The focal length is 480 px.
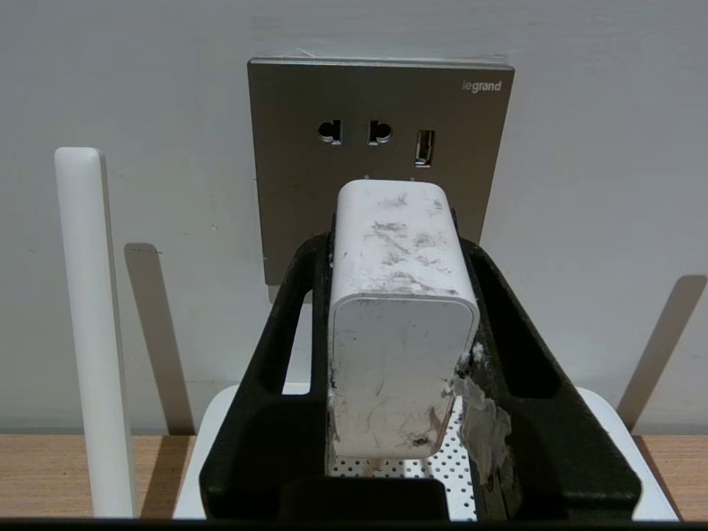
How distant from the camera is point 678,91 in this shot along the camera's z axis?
16.3 cm

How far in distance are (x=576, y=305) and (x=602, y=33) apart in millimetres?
112

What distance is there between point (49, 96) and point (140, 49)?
3.7 cm

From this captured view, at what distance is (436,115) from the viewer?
0.513 ft

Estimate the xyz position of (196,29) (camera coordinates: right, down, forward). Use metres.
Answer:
(-0.049, -0.073, 0.149)

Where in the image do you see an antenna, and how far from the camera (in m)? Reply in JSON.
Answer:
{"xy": [85, 318], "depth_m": 0.145}

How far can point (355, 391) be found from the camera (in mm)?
97

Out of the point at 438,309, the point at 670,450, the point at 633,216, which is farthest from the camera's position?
the point at 670,450

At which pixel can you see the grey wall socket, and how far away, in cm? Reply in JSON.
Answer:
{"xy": [288, 169], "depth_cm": 16.4}

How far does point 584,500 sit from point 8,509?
0.860ft

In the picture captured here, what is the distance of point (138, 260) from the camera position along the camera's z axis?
7.62 inches

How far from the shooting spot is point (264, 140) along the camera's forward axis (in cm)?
15.8

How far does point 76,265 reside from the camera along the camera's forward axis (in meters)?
0.142

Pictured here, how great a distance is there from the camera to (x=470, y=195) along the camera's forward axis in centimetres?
17.4

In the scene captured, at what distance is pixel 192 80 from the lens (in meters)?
0.156

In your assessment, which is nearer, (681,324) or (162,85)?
(162,85)

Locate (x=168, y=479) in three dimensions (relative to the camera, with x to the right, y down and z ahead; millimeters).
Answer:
(-91, 105, 231)

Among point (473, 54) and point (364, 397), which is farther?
point (473, 54)

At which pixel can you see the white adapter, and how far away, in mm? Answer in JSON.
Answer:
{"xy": [401, 325], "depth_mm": 87}

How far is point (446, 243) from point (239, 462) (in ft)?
0.188
